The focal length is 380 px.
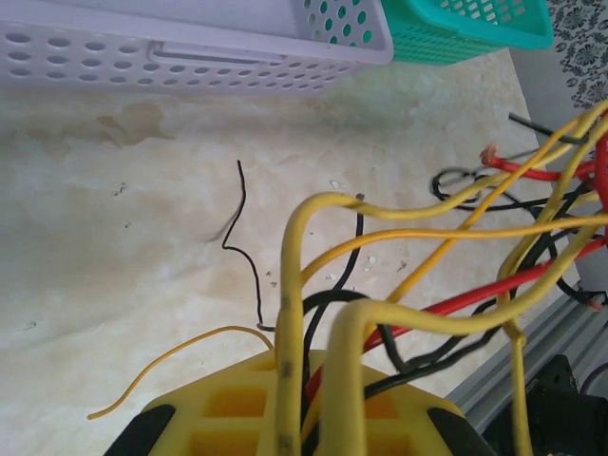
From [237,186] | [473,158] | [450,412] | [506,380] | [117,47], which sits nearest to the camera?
[450,412]

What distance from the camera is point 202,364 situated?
22.7 centimetres

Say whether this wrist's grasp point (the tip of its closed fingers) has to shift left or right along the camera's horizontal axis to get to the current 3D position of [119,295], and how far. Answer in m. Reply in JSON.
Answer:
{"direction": "left", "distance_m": 0.101}

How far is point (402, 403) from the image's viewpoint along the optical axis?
6.6 centimetres

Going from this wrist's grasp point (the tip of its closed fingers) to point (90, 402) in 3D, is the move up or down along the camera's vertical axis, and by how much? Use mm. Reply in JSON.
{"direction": "down", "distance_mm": 55}

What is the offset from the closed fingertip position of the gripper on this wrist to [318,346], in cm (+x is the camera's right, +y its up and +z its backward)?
(1.5, -5.1, -18.3)

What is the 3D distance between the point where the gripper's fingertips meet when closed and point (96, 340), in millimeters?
153

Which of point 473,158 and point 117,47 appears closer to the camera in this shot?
point 117,47

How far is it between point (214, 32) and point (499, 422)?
0.431m

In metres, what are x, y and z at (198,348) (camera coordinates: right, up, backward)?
(-0.061, -0.072, -0.228)

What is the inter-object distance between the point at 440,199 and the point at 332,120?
151mm

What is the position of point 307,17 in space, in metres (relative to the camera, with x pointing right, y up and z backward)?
(0.008, 0.178, -0.310)

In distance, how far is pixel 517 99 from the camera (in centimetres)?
56.2

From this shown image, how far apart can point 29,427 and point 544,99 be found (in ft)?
2.516

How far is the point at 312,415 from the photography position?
6.3 centimetres

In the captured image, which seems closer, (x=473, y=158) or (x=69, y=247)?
(x=69, y=247)

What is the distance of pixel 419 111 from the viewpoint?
0.408 meters

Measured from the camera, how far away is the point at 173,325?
22.2cm

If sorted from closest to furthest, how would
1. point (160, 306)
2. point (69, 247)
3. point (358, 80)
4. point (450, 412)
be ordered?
point (450, 412)
point (69, 247)
point (160, 306)
point (358, 80)

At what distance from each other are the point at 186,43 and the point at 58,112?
0.307 feet

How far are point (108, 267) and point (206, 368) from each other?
83 mm

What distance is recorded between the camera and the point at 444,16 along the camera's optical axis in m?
0.262

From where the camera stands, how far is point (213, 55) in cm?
18.8

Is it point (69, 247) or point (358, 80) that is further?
point (358, 80)

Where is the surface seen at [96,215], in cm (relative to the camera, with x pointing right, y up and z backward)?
(-11.4, 0.9, -21.0)

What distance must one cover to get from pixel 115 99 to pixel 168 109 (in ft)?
0.106

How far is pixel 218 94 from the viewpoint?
0.879 ft
